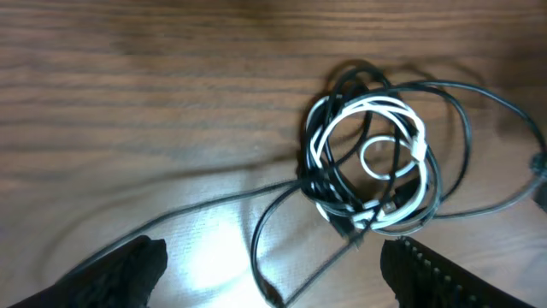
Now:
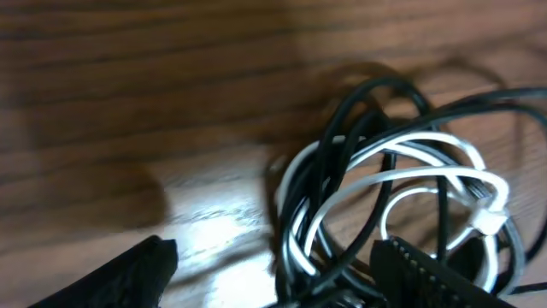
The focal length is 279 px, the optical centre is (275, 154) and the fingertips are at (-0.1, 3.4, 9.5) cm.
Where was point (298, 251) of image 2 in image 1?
[314, 152]
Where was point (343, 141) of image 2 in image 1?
[341, 97]
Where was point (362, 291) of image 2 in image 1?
[341, 188]
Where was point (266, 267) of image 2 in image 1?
[293, 169]
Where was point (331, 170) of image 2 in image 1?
[334, 113]
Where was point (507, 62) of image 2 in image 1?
[441, 71]
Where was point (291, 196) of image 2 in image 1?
[313, 123]
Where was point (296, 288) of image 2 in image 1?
[311, 173]
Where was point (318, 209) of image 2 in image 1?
[326, 128]
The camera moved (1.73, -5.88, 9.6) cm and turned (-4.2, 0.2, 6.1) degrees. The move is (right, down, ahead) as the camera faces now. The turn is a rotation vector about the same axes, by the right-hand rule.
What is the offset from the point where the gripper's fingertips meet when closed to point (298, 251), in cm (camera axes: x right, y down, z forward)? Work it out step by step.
Match in image 1: (314, 152)
Lens distortion: small
With the camera's turn undone = (314, 152) rotated by (4.2, -0.2, -6.1) degrees = (312, 127)
Disparity in y = 127 - 251 = -124 px
Pixels from centre = 127 - 154 = -27 px
Depth = (focal length * move down - pixels from centre * move ahead) / disparity = (279 * (-5.88) - (-27) * 9.6) / (-124) = (-1640.52 - (-259.2)) / (-124) = -1381.32 / (-124) = 11.1 cm
Right of the camera = (x - centre x) * depth / focal length = (298 - 275) * 11.1 / 279 = 0.9 cm
Down from the camera = (y - centre y) * depth / focal length = (251 - 154) * 11.1 / 279 = 3.9 cm
Offset = (right, down, depth) - fingertips = (0.9, 3.9, 11.1) - (-0.1, 3.4, 9.5) = (1.0, 0.5, 1.6) cm
Between the fingers? maybe
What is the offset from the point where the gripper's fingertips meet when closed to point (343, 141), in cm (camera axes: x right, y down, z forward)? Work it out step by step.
Match in image 1: (341, 97)
Lens distortion: small
With the camera's turn undone = (341, 97) rotated by (4.2, -0.2, -6.1) degrees = (334, 69)
Disparity in y = 69 - 141 = -72 px
Pixels from centre = 69 - 154 = -85 px
Depth = (focal length * move down - pixels from centre * move ahead) / disparity = (279 * (-5.88) - (-85) * 9.6) / (-72) = (-1640.52 - (-816)) / (-72) = -824.52 / (-72) = 11.5 cm
Right of the camera = (x - centre x) * depth / focal length = (343 - 275) * 11.5 / 279 = 2.8 cm
Down from the camera = (y - centre y) * depth / focal length = (141 - 154) * 11.5 / 279 = -0.5 cm
Offset = (right, down, depth) - fingertips = (2.8, -0.5, 11.5) - (-0.1, 3.4, 9.5) = (2.9, -3.9, 2.0) cm
Between the fingers? no
